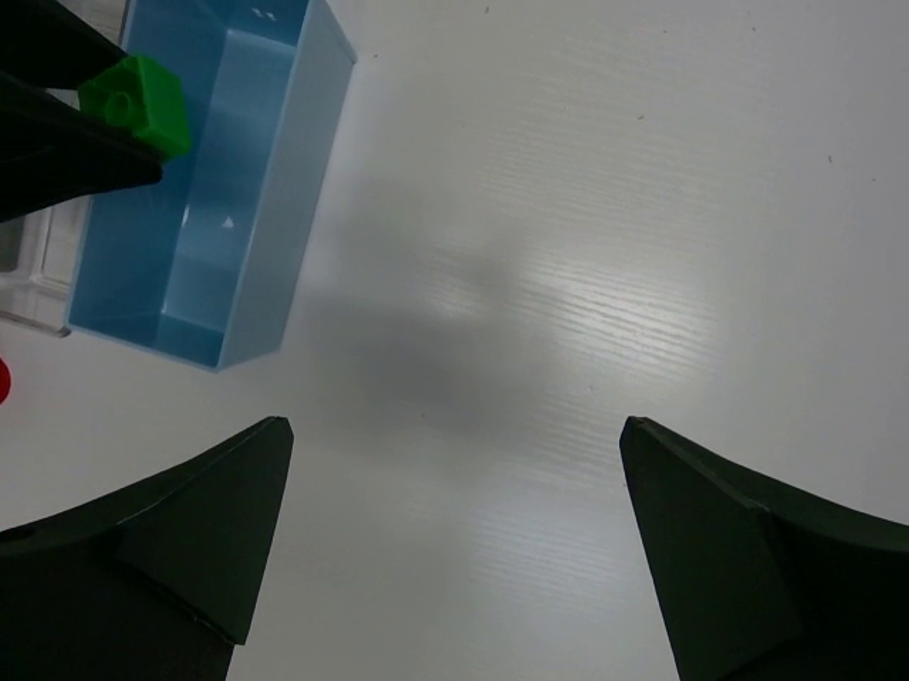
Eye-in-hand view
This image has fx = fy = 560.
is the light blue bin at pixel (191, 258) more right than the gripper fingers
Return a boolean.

false

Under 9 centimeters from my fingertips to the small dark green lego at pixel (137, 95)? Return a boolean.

false

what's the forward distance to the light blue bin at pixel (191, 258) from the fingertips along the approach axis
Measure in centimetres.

15.6 centimeters

